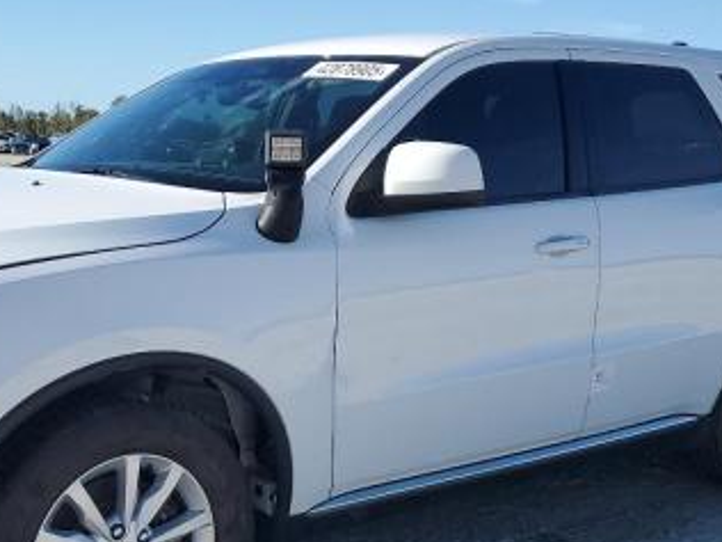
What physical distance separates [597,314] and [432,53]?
3.65 ft

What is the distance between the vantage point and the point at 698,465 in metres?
5.50

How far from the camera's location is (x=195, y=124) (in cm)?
432

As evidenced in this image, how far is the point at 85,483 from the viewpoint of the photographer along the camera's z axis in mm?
3139

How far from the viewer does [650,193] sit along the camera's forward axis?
4.81 meters

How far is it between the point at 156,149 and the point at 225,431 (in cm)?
112

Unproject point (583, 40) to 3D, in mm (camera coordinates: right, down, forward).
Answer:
(846, -878, 4812)

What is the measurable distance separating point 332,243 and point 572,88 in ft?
4.83

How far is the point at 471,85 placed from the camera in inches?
167

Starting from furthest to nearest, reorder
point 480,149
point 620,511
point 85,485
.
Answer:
point 620,511 → point 480,149 → point 85,485

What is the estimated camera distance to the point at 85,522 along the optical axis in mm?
3124

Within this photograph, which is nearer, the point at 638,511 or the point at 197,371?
the point at 197,371

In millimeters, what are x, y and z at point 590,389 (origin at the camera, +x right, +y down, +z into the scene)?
(840, 439, 4496)

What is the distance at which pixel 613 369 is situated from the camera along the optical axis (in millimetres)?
4578

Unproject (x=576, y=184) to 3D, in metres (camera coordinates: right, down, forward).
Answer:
(0.78, -0.31, 4.51)

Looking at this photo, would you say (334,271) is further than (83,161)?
No

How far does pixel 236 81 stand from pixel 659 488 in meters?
2.65

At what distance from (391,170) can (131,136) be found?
48.2 inches

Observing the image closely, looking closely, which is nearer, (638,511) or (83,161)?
(83,161)

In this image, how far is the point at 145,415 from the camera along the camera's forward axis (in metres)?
3.17

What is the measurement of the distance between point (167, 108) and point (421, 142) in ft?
3.98

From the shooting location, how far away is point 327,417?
362cm

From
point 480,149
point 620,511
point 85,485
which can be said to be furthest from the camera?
point 620,511
